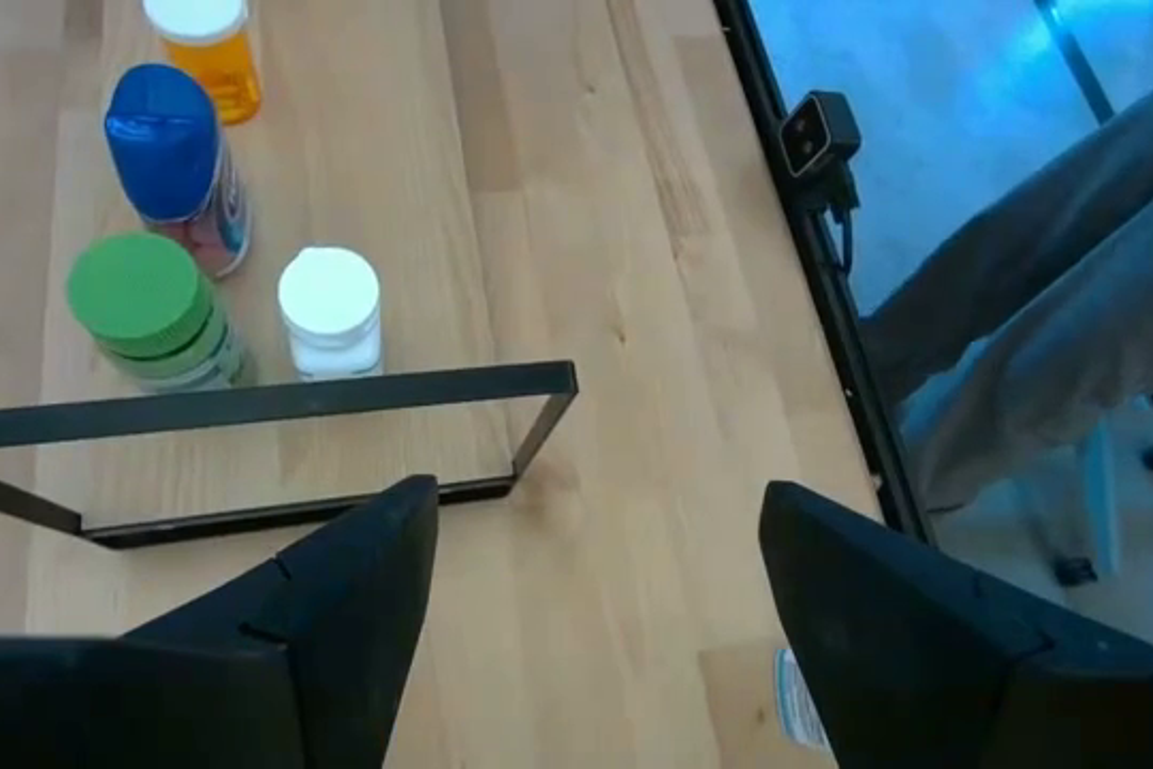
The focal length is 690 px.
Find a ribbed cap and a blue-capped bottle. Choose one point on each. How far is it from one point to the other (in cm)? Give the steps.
Ribbed cap: pixel (141, 300), depth ≈ 24.9 cm
Blue-capped bottle: pixel (165, 139), depth ≈ 27.7 cm
Difference across the image ≈ 6.9 cm
Depth difference = 27.7 − 24.9 = 2.8 cm
Distance = √(difference across the image² + depth difference²) = √(6.9² + 2.8²) = 7.4 cm
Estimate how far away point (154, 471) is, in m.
0.320
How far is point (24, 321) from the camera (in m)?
0.374
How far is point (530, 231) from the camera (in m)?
0.456
